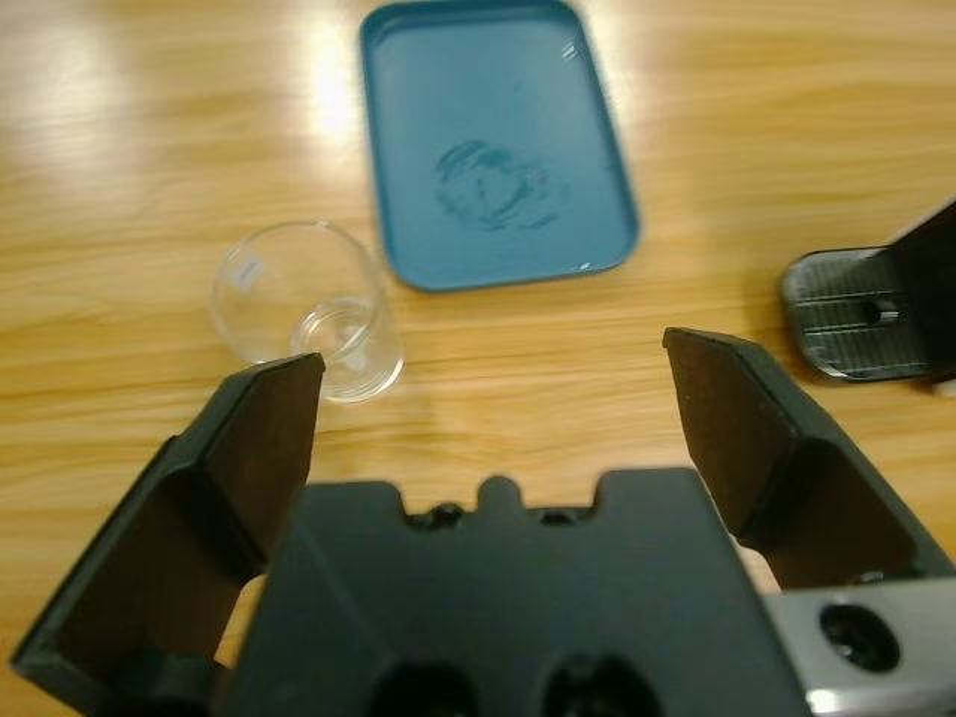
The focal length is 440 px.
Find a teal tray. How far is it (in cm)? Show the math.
Location: (499, 133)
Endpoints: (371, 153), (613, 126)
Apparent size = sqrt((613 - 371)^2 + (153 - 126)^2) = 244 px
True size: about 17.1 cm
Distance from the camera = focal length * true size / apparent size = 440 * 17.1 / 244 = 30.8 cm
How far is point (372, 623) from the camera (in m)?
0.043
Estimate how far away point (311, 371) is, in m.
0.113
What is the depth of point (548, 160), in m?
0.311
